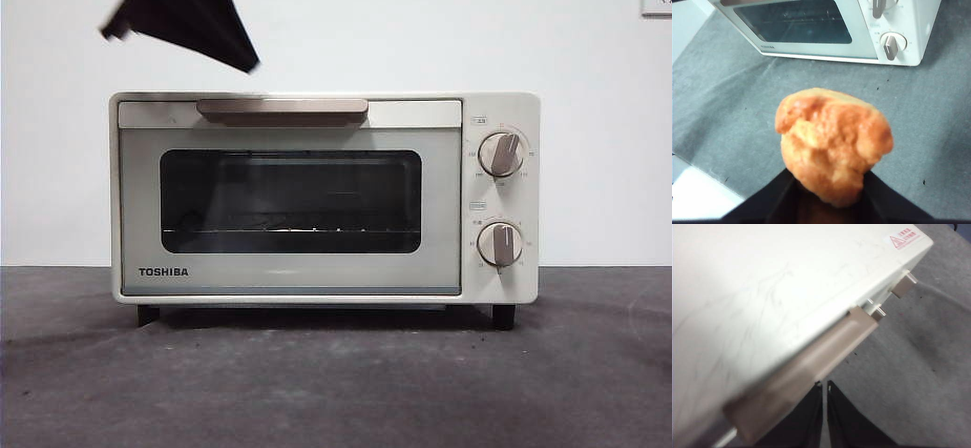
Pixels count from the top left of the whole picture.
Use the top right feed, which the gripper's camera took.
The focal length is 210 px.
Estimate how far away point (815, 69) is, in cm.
45.3
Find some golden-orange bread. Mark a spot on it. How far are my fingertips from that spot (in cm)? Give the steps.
Where the fingertips would meet: at (827, 161), depth ~ 12.3 cm
Golden-orange bread: at (831, 140), depth ~ 8.0 cm
Forward = object depth - fingertip depth = 8.0 - 12.3 = -4.3 cm
Right of the fingertips ~ 0.1 cm
Down from the fingertips ~ -1.9 cm
Total distance = sqrt(forward**2 + right**2 + down**2) = sqrt((-4.3)**2 + 0.1**2 + (-1.9)**2) = 4.7 cm
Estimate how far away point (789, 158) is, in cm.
8.2
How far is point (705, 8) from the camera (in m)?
0.856
